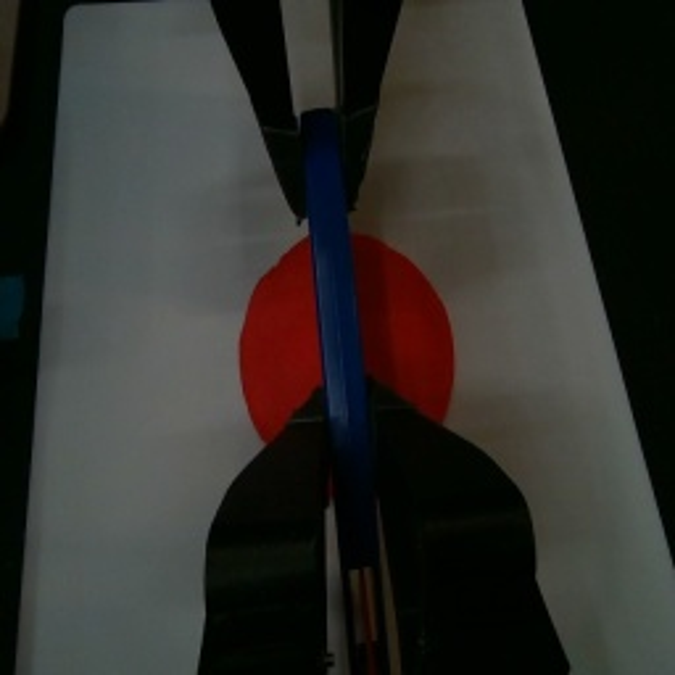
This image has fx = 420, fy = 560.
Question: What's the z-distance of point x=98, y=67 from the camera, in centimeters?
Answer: 21.0 cm.

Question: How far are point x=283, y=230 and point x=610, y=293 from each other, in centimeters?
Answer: They're about 16.0 cm apart.

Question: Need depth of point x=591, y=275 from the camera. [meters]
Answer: Somewhere near 0.200 m.

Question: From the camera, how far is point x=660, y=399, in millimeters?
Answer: The camera is 190 mm from point x=660, y=399.

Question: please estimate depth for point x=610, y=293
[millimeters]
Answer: It's 200 mm away.

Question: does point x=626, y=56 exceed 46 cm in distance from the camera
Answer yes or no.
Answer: No.

